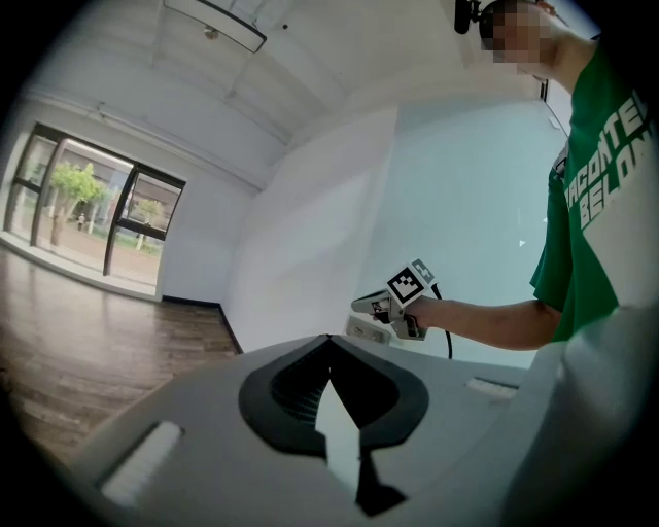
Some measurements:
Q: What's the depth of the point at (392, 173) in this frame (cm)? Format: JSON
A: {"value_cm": 81.0}
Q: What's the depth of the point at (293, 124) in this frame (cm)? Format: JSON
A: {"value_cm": 215.6}
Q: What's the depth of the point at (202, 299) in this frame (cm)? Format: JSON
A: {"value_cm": 200.6}
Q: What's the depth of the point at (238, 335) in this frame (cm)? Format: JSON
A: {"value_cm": 153.8}
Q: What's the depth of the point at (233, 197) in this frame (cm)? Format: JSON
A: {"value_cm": 212.3}
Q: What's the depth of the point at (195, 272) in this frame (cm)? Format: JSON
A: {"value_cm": 189.6}
